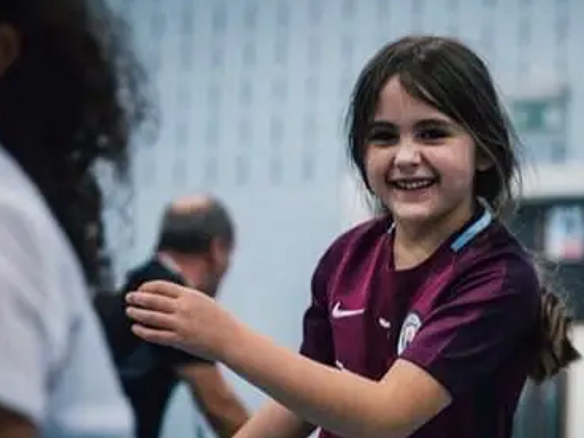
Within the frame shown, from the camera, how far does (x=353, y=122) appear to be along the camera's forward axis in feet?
5.41

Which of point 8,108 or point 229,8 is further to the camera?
point 229,8

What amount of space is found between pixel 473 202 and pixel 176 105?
4107 mm

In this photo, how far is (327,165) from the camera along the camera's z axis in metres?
5.39

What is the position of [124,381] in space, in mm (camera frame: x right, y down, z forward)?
(-280, 273, 2379)

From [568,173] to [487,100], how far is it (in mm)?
3614

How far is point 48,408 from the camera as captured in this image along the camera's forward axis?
0.66 metres

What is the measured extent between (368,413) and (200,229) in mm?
1439

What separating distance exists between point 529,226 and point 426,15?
903mm

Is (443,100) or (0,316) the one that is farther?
(443,100)

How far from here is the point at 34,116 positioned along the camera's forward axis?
31.0 inches

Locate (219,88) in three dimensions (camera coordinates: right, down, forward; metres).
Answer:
(-0.28, -0.52, 5.60)

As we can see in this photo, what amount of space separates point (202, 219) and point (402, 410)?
1473 millimetres

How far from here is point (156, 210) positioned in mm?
5604

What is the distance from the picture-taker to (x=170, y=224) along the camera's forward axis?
2660 mm

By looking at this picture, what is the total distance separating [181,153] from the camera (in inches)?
221

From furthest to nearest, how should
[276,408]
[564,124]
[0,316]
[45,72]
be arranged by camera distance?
[564,124]
[276,408]
[45,72]
[0,316]

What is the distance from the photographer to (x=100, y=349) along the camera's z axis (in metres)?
0.69

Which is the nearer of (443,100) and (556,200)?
(443,100)

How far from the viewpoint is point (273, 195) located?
5433 millimetres

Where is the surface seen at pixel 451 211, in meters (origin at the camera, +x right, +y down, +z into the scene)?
(0.18, -0.01, 1.57)

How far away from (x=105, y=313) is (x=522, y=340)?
47 centimetres

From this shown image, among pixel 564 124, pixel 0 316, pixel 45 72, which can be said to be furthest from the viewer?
pixel 564 124
